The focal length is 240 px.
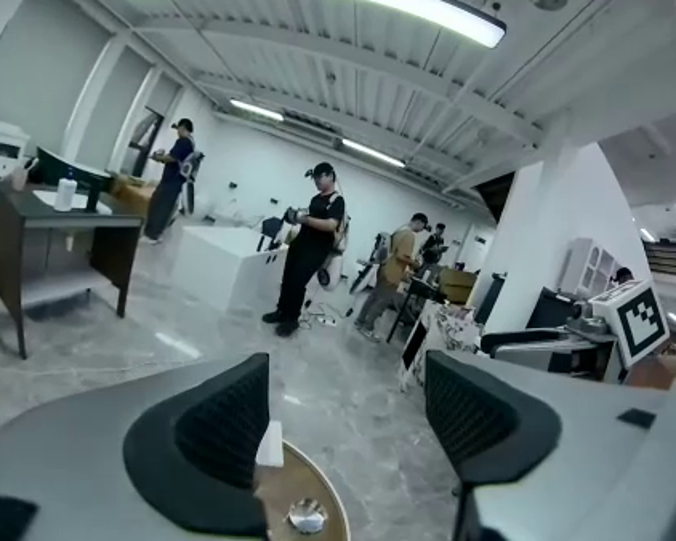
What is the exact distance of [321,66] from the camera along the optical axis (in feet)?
8.025

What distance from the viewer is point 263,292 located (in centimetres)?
304.0

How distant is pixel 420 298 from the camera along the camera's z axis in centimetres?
329.5

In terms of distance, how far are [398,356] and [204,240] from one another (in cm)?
248.7

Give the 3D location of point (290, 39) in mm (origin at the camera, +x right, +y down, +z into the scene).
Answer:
(-549, -2473, 1894)

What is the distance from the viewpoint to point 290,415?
1414mm

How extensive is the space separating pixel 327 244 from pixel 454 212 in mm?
3591

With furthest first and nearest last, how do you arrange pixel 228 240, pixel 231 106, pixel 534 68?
pixel 231 106
pixel 228 240
pixel 534 68

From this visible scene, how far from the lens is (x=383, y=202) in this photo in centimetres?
471.1

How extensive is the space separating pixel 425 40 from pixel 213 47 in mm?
3148

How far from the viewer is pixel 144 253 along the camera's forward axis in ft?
8.235

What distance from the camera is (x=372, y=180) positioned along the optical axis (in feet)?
15.233

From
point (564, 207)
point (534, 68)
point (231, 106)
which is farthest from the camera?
point (231, 106)

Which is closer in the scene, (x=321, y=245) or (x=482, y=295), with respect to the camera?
(x=321, y=245)

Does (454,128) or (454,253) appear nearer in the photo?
(454,128)

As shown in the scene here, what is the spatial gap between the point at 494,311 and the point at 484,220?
3.459m

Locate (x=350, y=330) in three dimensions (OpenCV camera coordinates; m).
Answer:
(0.149, 0.769, 3.070)

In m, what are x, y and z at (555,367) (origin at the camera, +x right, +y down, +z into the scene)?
(0.206, 0.101, 0.180)

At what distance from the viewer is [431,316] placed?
2139 millimetres

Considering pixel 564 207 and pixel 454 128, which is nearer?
pixel 564 207

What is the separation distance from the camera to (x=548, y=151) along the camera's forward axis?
1.677 metres

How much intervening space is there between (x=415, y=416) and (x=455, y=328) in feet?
2.648

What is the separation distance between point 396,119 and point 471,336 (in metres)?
3.133
